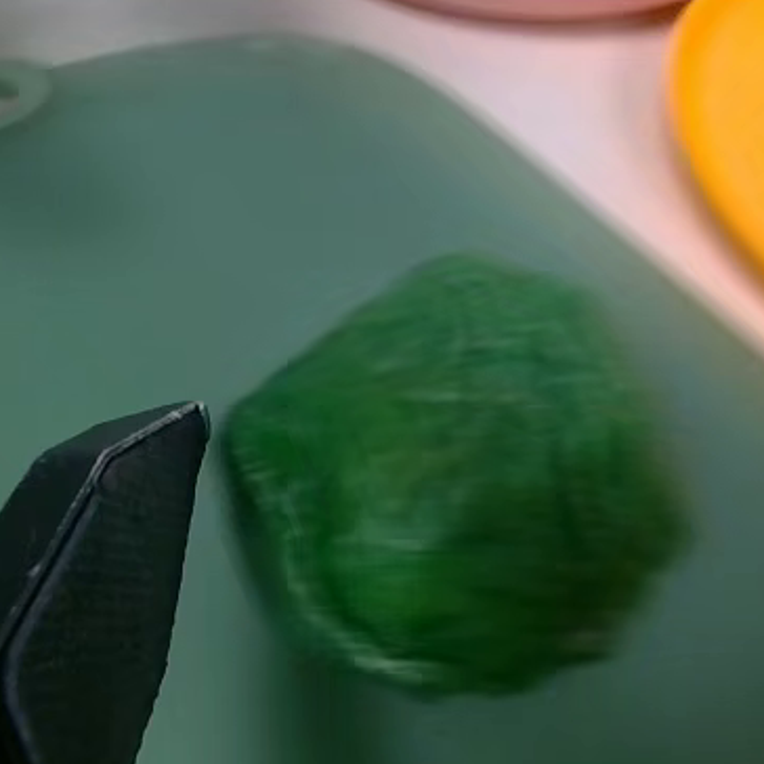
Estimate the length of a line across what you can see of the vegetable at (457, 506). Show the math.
Real span ≈ 5.3 cm
Edges: (368, 301), (536, 686)
Apparent span = √((536 − 368)² + (686 − 301)²) = 420 px
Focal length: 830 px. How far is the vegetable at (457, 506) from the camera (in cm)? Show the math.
Distance from the camera = focal length × real span ÷ apparent span = 830 × 5.3 ÷ 420 = 10.5 cm
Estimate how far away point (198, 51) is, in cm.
23.2
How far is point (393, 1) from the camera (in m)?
0.26
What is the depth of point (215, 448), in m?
0.14
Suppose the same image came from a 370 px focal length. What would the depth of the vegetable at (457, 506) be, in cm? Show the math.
Distance from the camera = focal length × real span ÷ apparent span = 370 × 5.3 ÷ 420 = 4.7 cm
